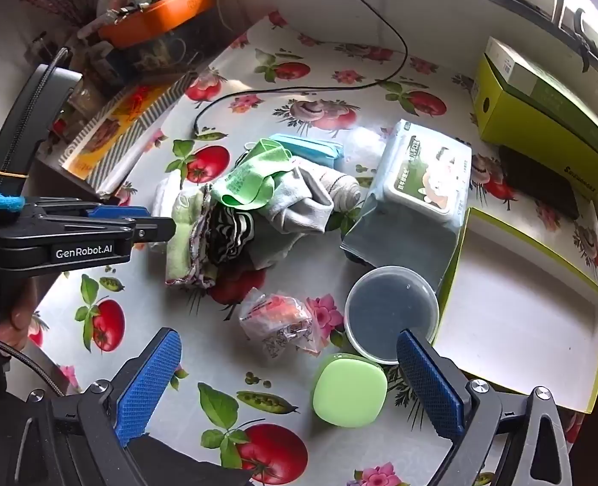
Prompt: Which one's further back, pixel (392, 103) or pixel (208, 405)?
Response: pixel (392, 103)

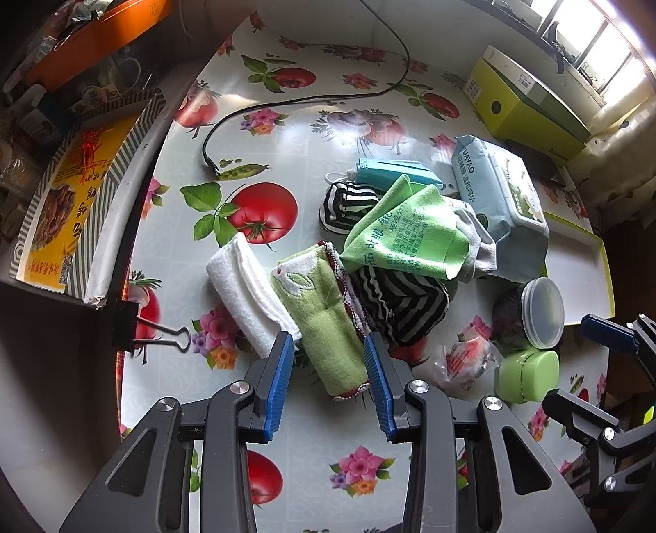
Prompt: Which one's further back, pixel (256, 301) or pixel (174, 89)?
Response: pixel (174, 89)

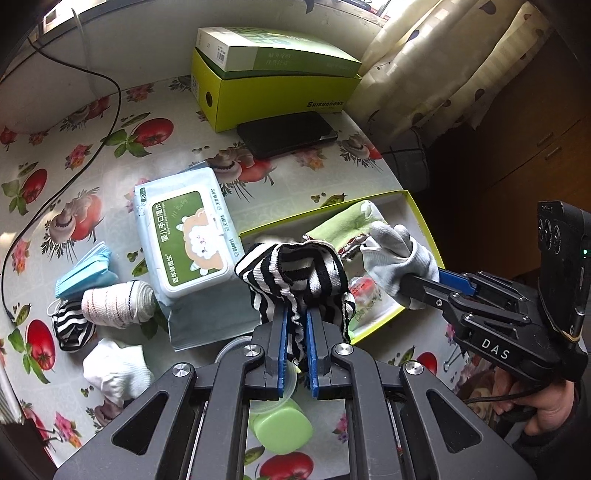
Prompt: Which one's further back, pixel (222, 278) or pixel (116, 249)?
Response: pixel (116, 249)

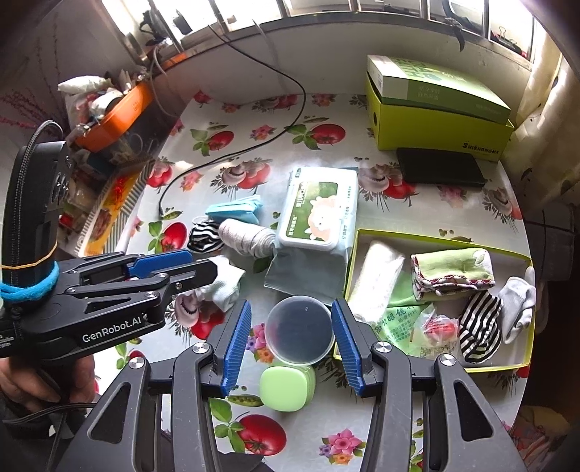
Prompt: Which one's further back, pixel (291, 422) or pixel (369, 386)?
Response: pixel (291, 422)

